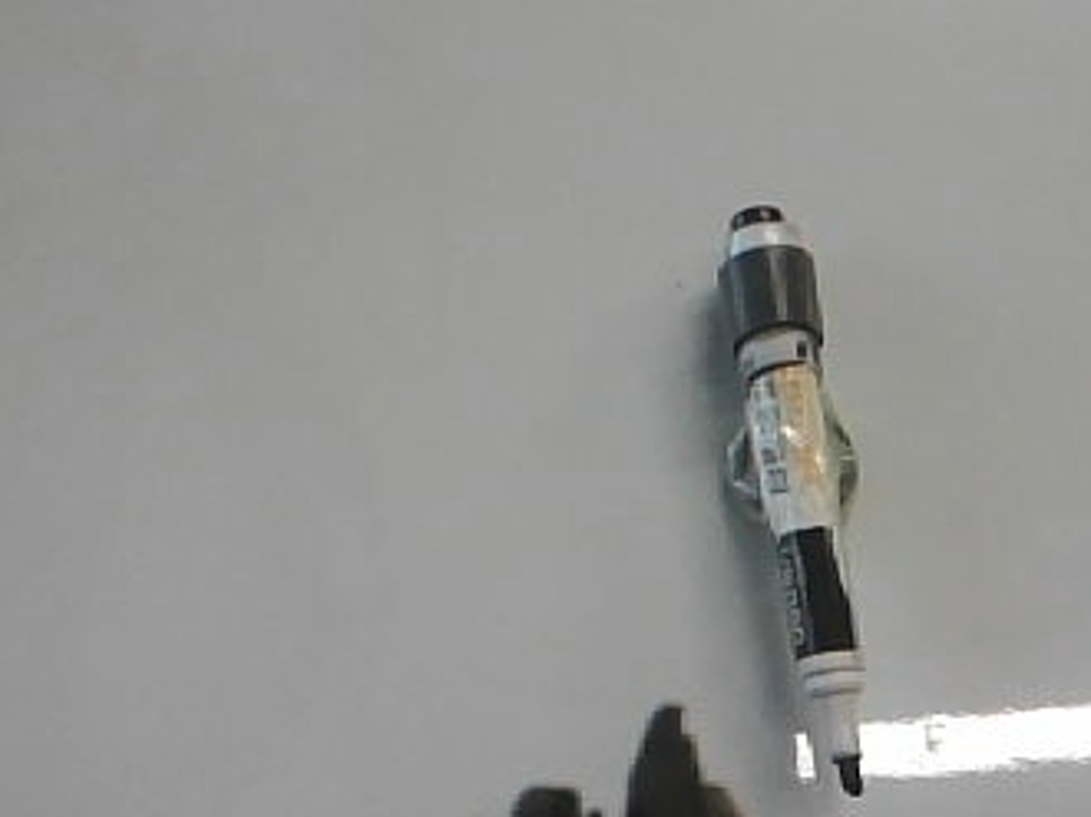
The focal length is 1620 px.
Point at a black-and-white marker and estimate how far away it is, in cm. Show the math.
Position in the image: (795, 491)
Endpoints: (757, 210), (848, 791)
Size in pixels = √((848 - 757)² + (791 - 210)²) = 588 px
True size ≈ 13.4 cm
Depth = focal length · true size / size in pixels = 1620 · 13.4 / 588 = 36.9 cm
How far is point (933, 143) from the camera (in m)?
0.401
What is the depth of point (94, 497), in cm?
39.0
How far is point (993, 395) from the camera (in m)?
0.386
